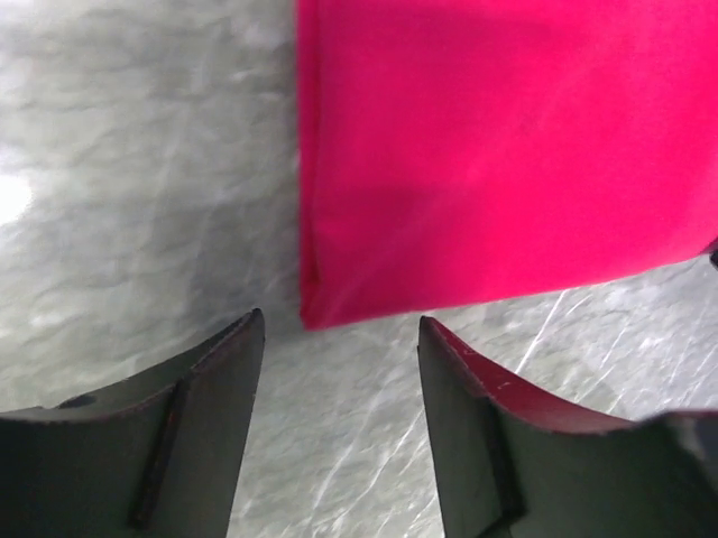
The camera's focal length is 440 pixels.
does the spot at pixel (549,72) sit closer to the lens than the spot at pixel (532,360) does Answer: yes
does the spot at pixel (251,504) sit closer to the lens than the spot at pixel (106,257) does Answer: no
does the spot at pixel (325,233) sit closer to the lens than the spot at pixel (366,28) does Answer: no
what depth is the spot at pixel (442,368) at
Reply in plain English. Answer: 0.104m, roughly.
